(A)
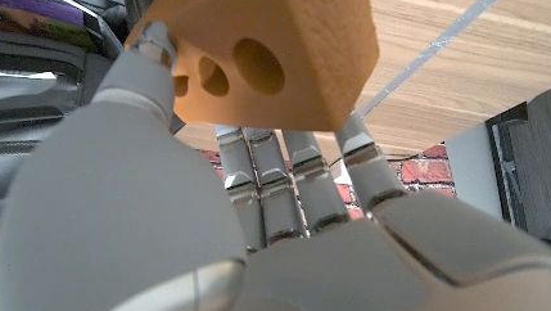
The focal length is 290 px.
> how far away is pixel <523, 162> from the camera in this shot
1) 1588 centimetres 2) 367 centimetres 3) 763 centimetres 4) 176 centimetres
4
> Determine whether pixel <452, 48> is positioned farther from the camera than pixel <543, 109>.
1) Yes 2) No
2
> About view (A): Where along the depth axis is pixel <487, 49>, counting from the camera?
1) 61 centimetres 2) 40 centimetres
2
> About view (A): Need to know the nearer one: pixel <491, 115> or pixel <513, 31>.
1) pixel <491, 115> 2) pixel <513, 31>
2
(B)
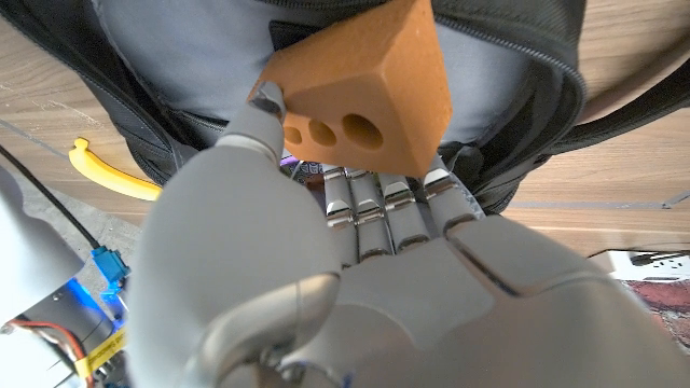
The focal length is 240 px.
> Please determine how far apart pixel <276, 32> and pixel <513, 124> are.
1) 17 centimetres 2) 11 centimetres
1
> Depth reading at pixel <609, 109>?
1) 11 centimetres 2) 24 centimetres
2
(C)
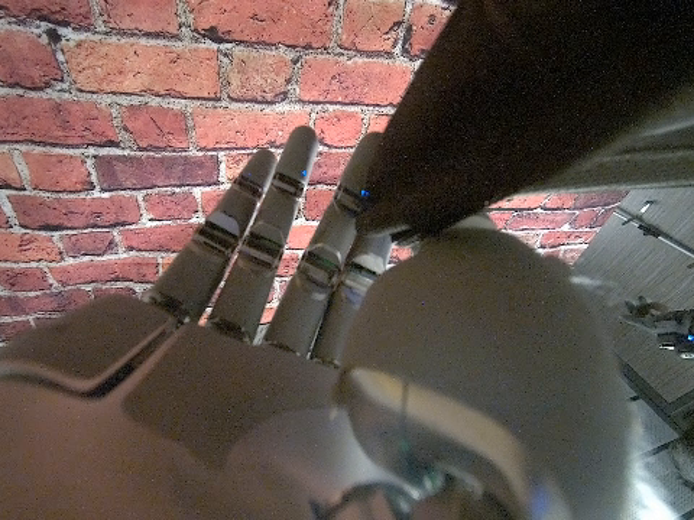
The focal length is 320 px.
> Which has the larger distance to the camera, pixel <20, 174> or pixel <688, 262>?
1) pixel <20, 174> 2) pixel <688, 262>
2
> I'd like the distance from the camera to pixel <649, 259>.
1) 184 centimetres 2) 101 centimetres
1
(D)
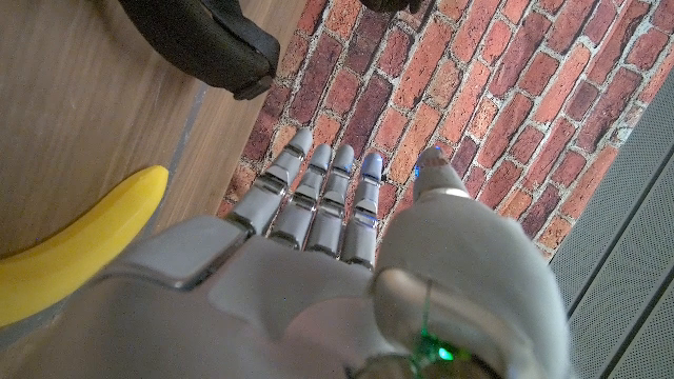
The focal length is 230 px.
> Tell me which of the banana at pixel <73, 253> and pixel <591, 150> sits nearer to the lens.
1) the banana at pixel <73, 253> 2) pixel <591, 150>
1
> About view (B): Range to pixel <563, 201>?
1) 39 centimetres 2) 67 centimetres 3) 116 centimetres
1
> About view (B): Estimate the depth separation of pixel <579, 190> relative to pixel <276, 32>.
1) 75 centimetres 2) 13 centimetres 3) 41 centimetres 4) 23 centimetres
4
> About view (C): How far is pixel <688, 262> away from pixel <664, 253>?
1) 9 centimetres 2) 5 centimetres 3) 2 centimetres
1
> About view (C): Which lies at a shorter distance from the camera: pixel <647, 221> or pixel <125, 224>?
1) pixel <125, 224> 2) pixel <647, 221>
1
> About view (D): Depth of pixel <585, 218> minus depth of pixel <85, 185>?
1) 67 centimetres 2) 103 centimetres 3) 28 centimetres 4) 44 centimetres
2
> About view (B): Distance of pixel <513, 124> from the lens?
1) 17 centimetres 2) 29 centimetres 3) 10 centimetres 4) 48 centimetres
1
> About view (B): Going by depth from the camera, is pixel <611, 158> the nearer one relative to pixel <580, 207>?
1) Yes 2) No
1
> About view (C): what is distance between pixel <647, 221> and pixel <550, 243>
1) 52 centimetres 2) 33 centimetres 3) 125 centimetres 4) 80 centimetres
3
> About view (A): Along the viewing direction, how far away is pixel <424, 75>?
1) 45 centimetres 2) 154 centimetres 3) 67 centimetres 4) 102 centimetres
1
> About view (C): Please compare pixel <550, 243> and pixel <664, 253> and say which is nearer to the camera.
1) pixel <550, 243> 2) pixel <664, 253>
1
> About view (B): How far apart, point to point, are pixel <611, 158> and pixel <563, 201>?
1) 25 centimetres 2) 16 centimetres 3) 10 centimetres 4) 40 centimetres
3
